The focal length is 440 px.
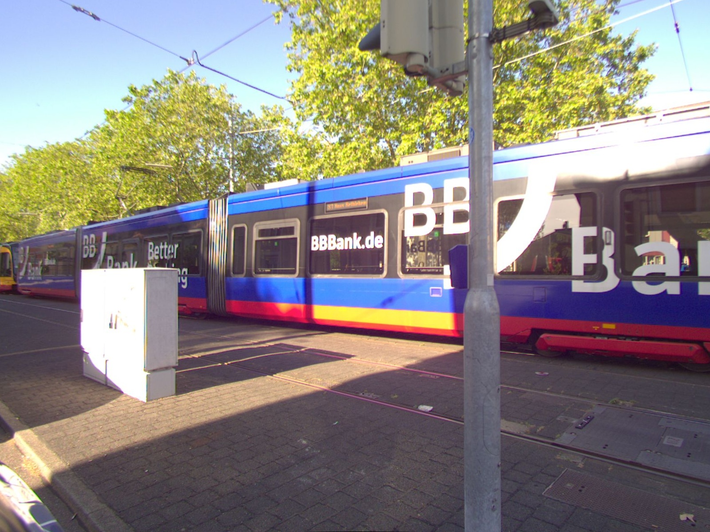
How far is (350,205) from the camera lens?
8.81 metres

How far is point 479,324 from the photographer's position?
7151mm

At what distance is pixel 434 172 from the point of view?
7.72 m

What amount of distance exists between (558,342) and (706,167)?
9.41 ft

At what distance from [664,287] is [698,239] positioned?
2.29ft

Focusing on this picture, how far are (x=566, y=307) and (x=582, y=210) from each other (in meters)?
1.38

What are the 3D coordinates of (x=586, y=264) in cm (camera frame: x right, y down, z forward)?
(333, -2, 631)

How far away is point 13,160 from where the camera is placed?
2001 inches

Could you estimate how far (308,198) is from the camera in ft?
31.2

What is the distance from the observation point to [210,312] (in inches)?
463

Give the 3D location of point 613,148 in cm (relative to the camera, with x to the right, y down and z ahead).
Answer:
(360, -158, 608)

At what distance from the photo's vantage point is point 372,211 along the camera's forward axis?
334 inches

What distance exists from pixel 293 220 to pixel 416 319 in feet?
12.0

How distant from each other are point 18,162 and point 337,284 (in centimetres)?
5825

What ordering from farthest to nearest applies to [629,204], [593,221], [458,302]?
[629,204] → [458,302] → [593,221]

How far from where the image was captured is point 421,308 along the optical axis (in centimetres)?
781

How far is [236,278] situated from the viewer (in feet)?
35.6

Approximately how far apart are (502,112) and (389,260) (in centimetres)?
921

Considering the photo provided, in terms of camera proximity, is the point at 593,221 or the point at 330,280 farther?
the point at 330,280

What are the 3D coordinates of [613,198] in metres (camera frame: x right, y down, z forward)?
(4.62, -1.17, 7.83)

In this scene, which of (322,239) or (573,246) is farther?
(322,239)

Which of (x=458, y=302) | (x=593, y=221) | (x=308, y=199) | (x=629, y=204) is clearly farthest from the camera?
(x=308, y=199)

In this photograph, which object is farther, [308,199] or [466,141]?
[308,199]
